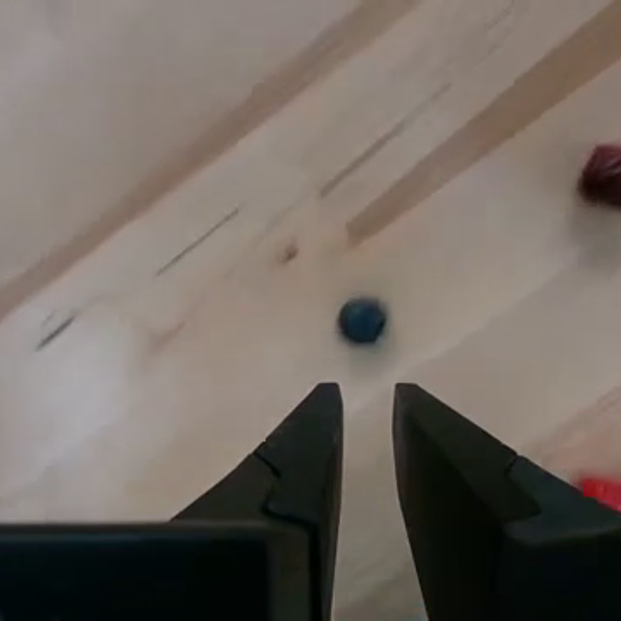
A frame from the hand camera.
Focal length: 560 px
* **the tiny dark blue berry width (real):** 1.3 cm
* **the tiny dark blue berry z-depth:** 16.1 cm
